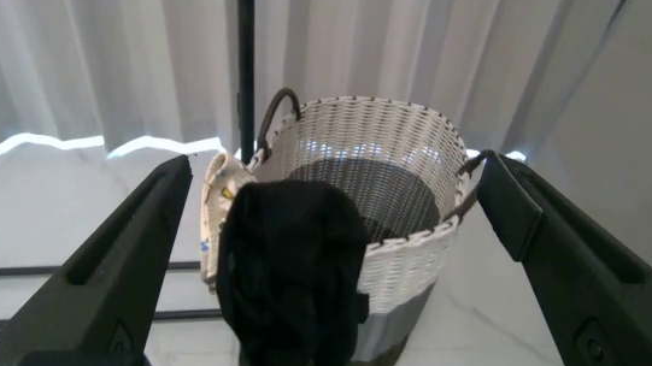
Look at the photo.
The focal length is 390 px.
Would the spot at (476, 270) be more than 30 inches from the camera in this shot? yes
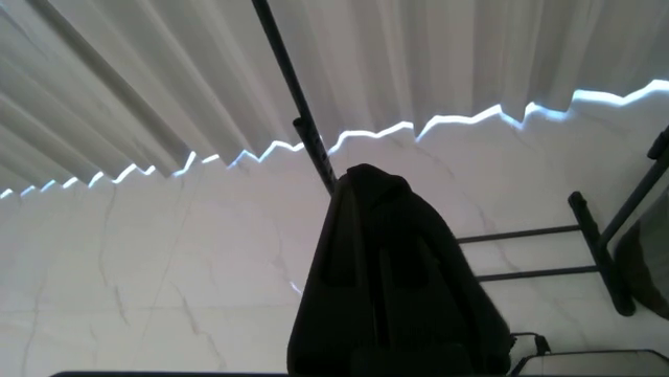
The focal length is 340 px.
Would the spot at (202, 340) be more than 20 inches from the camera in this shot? yes
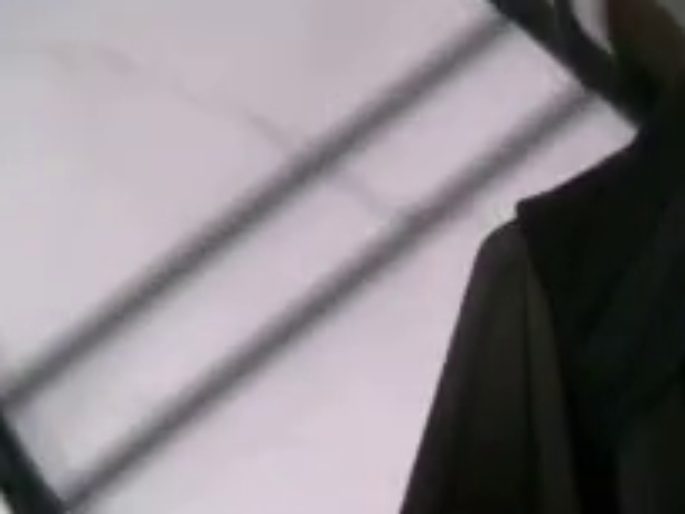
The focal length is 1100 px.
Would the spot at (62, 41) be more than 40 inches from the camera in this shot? yes
